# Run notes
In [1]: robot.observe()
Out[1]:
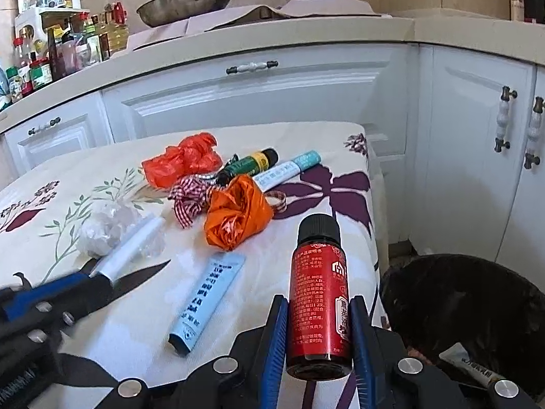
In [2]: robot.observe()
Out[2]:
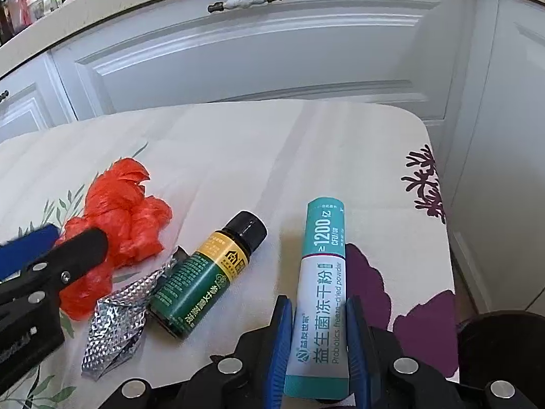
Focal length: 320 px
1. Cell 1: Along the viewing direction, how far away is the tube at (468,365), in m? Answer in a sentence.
From where the picture was taken, the tube at (468,365) is about 0.41 metres away.
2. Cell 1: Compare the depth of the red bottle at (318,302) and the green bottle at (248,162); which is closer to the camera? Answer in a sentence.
Comparing the red bottle at (318,302) and the green bottle at (248,162), the smaller distance from the camera belongs to the red bottle.
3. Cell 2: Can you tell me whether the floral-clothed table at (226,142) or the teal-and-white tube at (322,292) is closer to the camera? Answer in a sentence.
Between the floral-clothed table at (226,142) and the teal-and-white tube at (322,292), the one more in the foreground is the teal-and-white tube.
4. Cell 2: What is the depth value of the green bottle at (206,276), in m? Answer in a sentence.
The green bottle at (206,276) sits 0.13 metres from the camera.
